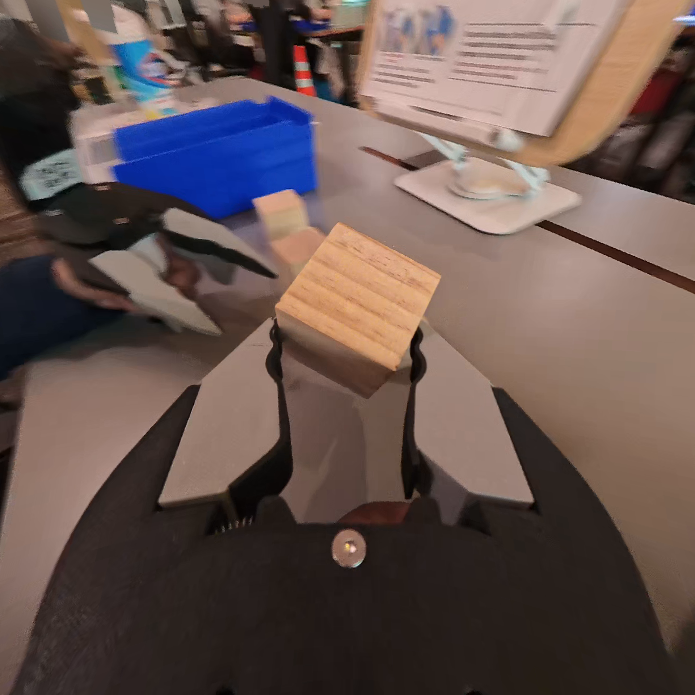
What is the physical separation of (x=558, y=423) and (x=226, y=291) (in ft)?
1.13

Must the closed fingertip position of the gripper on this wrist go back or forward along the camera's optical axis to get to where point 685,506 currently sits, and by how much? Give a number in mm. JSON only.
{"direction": "forward", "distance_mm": 19}

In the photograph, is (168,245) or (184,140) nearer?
(168,245)

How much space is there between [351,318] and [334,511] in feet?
0.46

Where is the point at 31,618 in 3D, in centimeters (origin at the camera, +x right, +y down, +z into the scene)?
(-17.9, 15.4, 16.6)

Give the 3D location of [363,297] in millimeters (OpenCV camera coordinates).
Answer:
(6, -20, 115)

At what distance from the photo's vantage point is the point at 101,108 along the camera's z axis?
1.20m

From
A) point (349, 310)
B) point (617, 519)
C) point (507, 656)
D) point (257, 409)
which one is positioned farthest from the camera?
point (617, 519)

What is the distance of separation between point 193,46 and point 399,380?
5743mm

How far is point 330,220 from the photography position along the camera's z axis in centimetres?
43.0

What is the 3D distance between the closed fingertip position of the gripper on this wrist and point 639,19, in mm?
294

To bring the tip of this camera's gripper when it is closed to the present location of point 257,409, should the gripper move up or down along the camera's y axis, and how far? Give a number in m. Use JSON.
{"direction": "down", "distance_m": 0.032}

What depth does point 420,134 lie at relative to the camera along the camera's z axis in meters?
0.64

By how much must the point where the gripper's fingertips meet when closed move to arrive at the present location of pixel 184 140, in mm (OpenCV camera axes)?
(-291, -355, 369)

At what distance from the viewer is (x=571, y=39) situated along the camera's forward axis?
22.7 cm

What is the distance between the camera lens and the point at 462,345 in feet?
0.86

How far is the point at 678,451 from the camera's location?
0.19 metres

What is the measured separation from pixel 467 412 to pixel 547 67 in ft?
1.07

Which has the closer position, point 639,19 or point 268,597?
point 268,597

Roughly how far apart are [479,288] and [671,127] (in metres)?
3.06

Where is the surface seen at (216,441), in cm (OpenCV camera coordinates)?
(-3.3, 2.4, 7.3)

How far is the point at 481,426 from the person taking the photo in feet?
0.26

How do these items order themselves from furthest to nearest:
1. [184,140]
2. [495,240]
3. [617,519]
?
1. [184,140]
2. [495,240]
3. [617,519]

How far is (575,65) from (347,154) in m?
0.45

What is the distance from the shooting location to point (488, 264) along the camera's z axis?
33.2 centimetres

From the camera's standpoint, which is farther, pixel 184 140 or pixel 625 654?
pixel 184 140

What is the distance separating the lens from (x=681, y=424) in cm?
20.1
